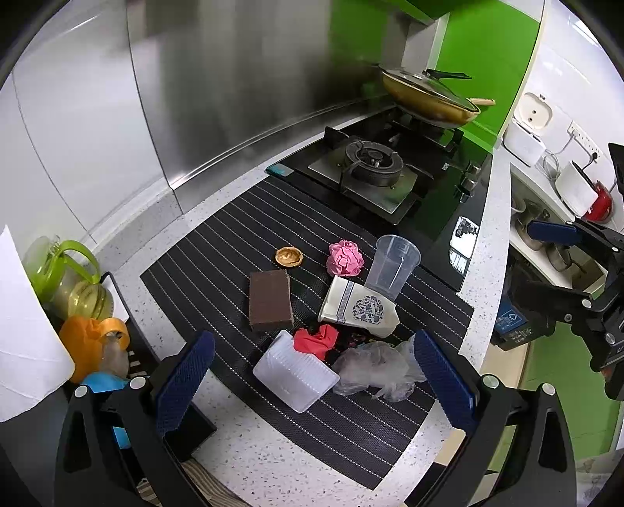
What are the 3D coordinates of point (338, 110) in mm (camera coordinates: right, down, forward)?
(68, -382, 560)

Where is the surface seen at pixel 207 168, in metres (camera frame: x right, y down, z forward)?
(-0.178, -0.147, 0.366)

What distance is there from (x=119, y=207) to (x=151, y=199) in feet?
0.19

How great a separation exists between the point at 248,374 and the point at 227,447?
0.10 m

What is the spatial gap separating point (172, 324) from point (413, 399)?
1.048 feet

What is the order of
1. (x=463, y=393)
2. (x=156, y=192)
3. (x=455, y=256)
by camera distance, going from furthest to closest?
(x=455, y=256)
(x=156, y=192)
(x=463, y=393)

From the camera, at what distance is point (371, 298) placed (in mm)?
290

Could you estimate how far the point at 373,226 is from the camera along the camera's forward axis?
0.38 m

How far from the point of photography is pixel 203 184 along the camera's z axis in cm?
38.0

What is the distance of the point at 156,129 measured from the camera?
254mm

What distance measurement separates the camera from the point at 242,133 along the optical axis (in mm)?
393

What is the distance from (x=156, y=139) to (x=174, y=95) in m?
0.07

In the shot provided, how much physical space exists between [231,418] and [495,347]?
4.738ft

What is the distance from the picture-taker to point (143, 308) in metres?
0.28

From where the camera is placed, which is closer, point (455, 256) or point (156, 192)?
point (156, 192)

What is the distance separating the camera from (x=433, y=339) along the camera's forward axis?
0.09m

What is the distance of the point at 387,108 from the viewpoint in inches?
29.28

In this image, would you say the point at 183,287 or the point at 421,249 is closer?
the point at 183,287

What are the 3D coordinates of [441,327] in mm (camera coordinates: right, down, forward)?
(182, 102, 291)

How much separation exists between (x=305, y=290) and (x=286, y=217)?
5.23 inches

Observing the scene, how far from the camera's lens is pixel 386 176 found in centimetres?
41.2

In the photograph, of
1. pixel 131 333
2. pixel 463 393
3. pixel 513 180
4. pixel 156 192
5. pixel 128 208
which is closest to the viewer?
pixel 463 393

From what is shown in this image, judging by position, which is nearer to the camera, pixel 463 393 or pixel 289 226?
pixel 463 393
